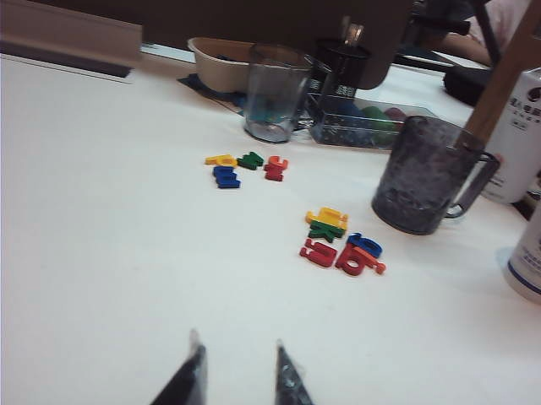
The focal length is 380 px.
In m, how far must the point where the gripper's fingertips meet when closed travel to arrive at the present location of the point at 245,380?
0.148

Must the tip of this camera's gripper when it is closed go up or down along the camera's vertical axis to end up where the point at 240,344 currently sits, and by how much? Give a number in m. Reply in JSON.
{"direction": "down", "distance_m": 0.054}

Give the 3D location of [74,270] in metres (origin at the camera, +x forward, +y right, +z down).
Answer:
(0.263, -0.137, 0.047)

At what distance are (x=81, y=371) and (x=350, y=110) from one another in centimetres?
44.1

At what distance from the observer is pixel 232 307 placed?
10.52 inches

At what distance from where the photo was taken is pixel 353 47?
2.018 feet

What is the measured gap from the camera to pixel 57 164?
13.90 inches

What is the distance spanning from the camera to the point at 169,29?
637 mm

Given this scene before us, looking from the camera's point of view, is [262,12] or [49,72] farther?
[262,12]

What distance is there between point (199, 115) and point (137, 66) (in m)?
0.175

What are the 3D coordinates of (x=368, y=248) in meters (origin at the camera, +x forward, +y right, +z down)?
(0.345, 0.083, 0.042)

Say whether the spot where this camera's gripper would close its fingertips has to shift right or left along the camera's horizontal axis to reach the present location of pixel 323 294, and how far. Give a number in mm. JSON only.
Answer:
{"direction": "right", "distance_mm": 46}

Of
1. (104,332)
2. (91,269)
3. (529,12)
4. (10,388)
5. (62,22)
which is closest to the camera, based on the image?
(10,388)

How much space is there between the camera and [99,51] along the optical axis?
0.610 meters

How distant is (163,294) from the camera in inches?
10.39

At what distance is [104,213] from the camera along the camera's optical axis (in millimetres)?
315

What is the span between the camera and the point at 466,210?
0.412m

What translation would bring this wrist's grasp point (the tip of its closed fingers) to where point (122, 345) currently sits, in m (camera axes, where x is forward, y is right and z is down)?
(0.132, -0.081, 0.048)

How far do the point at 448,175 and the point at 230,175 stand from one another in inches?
8.21

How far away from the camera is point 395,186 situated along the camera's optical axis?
0.381 meters

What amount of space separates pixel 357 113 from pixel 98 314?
41.5 cm

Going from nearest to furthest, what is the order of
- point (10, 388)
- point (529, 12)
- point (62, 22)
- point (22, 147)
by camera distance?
point (10, 388) → point (22, 147) → point (529, 12) → point (62, 22)

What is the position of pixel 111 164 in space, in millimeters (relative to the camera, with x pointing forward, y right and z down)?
(373, -159, -36)

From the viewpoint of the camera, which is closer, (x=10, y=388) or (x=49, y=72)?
(x=10, y=388)

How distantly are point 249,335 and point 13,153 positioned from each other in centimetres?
27.7

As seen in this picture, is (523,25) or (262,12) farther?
(262,12)

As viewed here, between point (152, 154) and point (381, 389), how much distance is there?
0.304 meters
